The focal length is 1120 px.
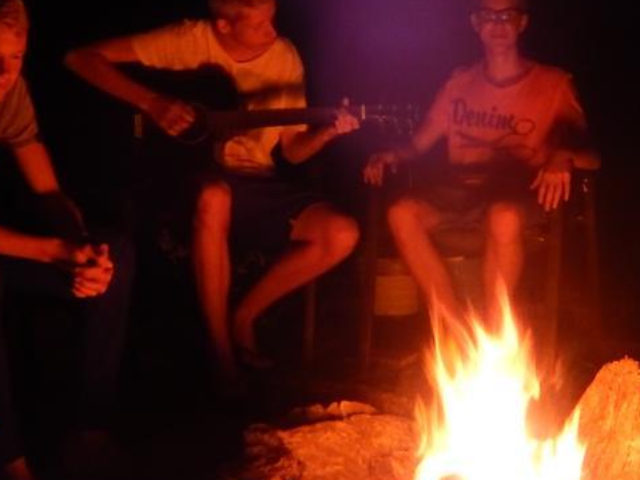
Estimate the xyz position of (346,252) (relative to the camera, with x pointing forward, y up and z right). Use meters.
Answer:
(5.08, -0.05, 0.12)

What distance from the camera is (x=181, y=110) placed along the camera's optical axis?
4970 millimetres

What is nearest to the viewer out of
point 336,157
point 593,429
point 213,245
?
point 593,429

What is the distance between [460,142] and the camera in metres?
5.38

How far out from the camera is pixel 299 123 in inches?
203

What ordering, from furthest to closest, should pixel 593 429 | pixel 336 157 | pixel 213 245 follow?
1. pixel 336 157
2. pixel 213 245
3. pixel 593 429

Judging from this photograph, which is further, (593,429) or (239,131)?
(239,131)

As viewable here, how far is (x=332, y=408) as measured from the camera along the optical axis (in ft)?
14.0

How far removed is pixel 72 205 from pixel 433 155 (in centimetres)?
187

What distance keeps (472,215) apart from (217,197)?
1.14m

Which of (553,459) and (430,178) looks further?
(430,178)

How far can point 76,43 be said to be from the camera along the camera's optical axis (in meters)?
7.15

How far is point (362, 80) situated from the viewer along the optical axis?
7449mm

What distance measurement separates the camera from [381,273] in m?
5.34

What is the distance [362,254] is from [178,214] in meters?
0.85

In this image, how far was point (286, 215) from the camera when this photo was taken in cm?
514

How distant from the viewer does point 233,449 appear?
451 cm

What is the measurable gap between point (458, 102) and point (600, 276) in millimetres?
1206

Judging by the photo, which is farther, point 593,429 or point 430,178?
point 430,178

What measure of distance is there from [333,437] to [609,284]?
2.71 m

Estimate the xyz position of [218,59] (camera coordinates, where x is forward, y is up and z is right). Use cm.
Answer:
(529, 84, -47)

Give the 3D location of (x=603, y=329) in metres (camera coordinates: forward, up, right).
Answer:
(5.49, -0.45, 1.41)

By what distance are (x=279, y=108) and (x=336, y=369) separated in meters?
1.25
